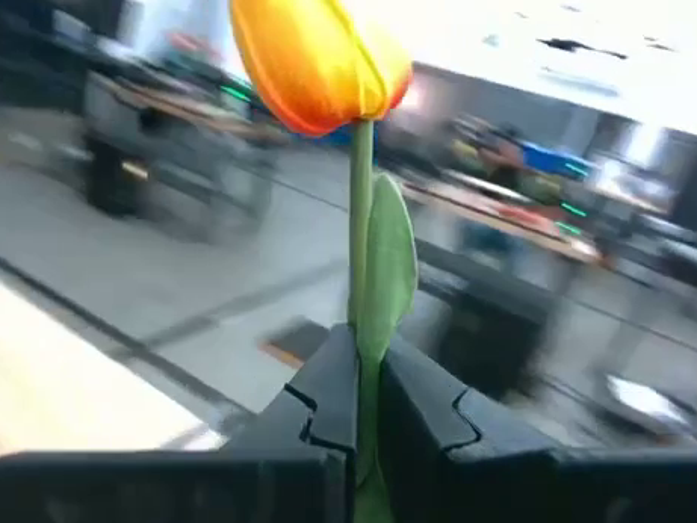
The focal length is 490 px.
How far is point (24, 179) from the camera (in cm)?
363.6
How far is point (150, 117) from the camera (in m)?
3.639
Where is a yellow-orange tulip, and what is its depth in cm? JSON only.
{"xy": [327, 67], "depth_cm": 8.8}
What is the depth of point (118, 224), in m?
3.368
